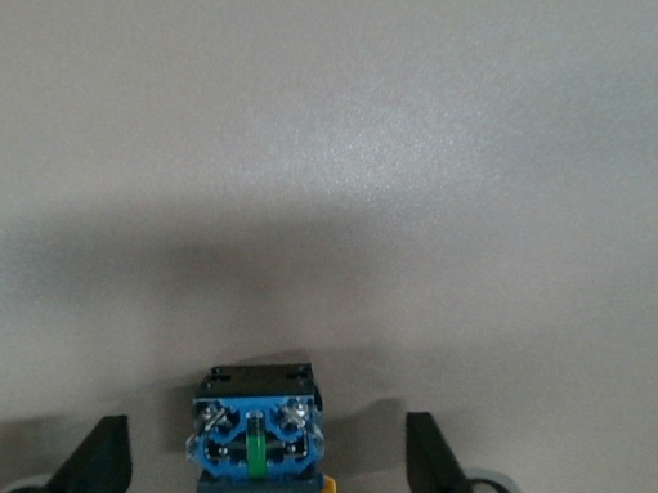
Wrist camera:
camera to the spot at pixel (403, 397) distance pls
0.164 m.
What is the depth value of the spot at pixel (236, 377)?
0.149 m.
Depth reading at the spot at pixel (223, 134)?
0.153 m.
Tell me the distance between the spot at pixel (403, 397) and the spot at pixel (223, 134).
0.102 m.
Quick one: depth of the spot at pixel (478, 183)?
0.160 m.
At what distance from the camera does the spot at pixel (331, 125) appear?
0.156 m.
